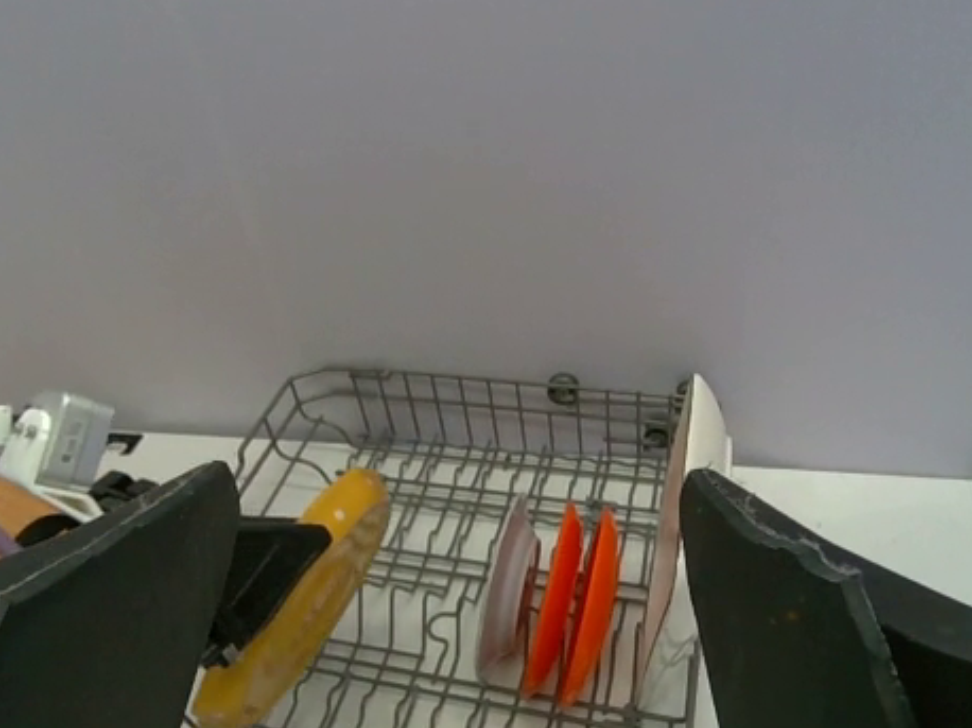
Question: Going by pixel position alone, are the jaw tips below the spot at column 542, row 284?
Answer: yes

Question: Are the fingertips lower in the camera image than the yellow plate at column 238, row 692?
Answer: no

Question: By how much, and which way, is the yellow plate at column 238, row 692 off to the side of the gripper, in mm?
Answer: left by 137

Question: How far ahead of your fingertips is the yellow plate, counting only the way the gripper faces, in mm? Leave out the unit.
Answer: 83

